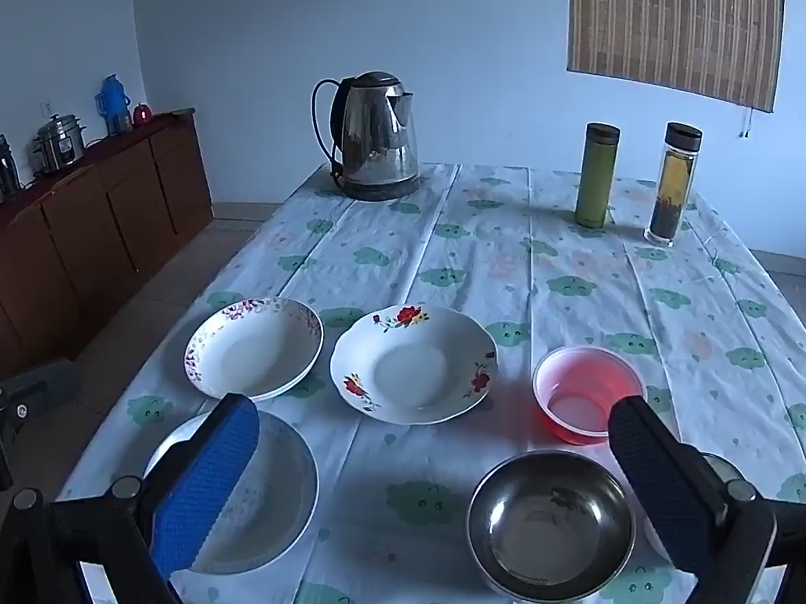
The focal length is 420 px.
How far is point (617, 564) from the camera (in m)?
0.223
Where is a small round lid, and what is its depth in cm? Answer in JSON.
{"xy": [681, 136], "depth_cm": 57.9}
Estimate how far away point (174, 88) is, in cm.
210.9
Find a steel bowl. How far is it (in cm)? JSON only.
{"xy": [551, 526], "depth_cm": 27.7}
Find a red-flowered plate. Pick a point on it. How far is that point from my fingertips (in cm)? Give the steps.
Where the fingertips would meet: pixel (436, 392), depth ≈ 12.9 cm
Red-flowered plate: pixel (407, 365), depth ≈ 46.6 cm
Ahead = object depth - fingertip depth = 46.6 - 12.9 = 33.7 cm
Right of the fingertips ≈ -3.0 cm
Down from the fingertips ≈ 6.4 cm
Straight-line distance = sqrt(ahead^2 + right^2 + down^2) = sqrt(33.7^2 + (-3.0)^2 + 6.4^2) = 34.4 cm
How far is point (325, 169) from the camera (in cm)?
98.5
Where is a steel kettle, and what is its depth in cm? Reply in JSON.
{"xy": [372, 108], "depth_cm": 75.7}
